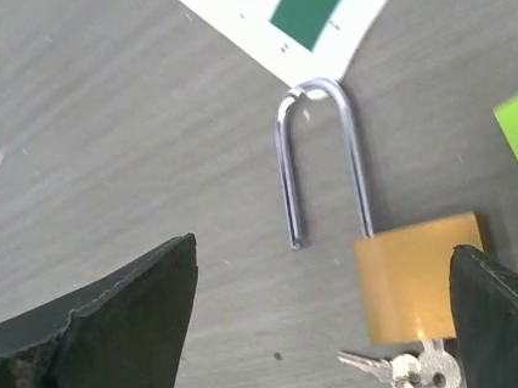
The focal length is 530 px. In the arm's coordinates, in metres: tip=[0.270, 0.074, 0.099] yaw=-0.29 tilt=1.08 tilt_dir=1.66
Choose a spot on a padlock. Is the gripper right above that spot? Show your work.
Padlock: pixel (417, 292)
Where the gripper would land: (422, 250)
Error right in the picture ~ -0.002 m
Error up in the picture ~ -0.017 m
Picture right, in the arm's axes = (cos(yaw), sin(yaw)) = (cos(-0.29), sin(-0.29)) = (0.958, -0.286)
Picture up, in the arm's axes = (-sin(yaw), cos(yaw)) = (0.286, 0.958)
Move = error right * picture right + error up * picture up = -0.002 * (0.958, -0.286) + (-0.017) * (0.286, 0.958) = (-0.007, -0.016) m
Goal = tip + move = (0.270, 0.074) + (-0.007, -0.016) = (0.263, 0.058) m
Length of the move = sqrt((-0.007)**2 + (-0.016)**2) = 0.017 m
Lined up (within 0.02 m)? 0.017 < 0.02, so yes
